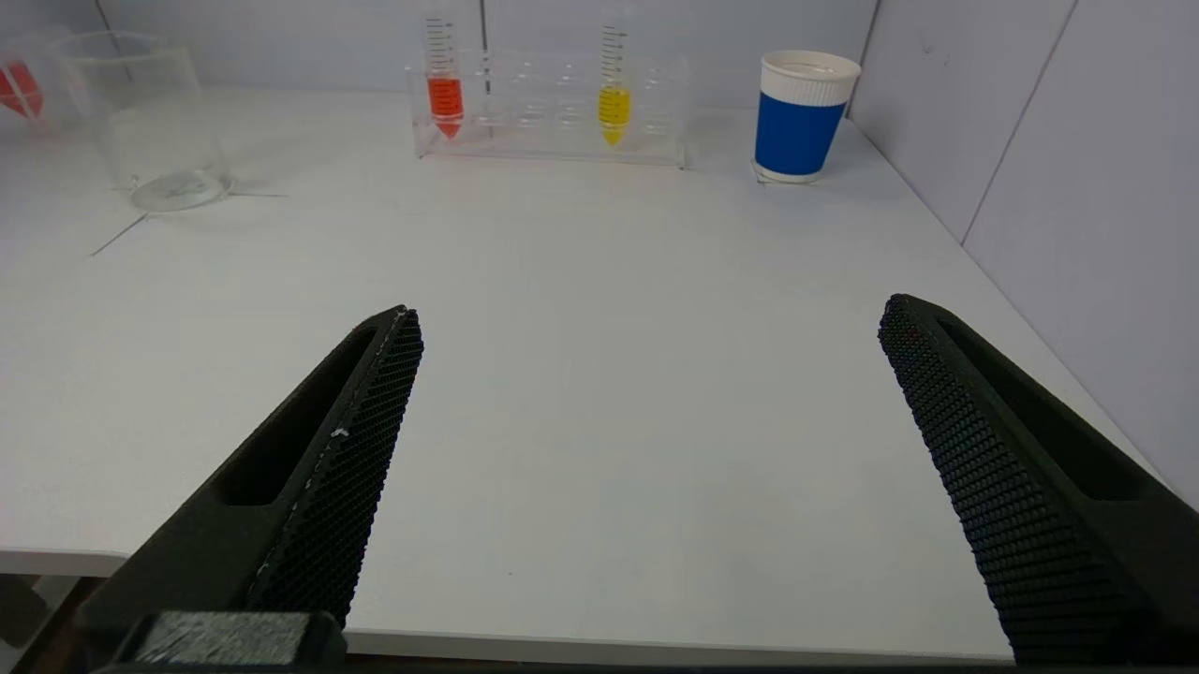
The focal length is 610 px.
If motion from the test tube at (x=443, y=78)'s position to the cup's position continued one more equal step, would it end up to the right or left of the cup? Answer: right
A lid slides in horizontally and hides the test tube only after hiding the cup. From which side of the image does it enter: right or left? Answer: right
